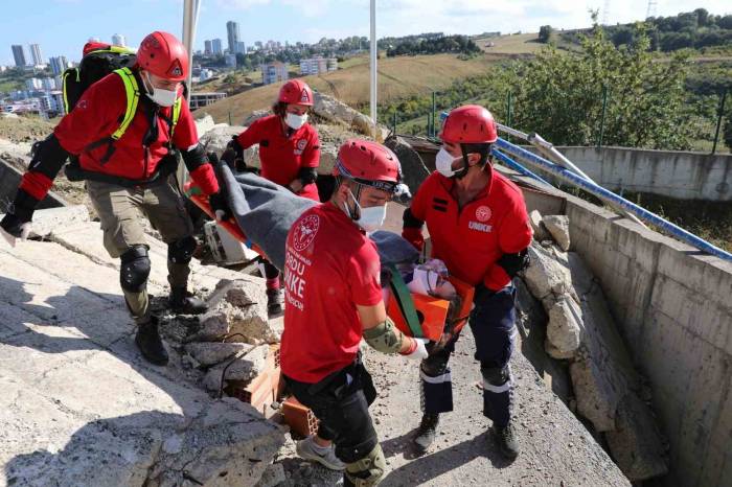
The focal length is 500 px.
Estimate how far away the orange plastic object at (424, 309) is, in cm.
249.4
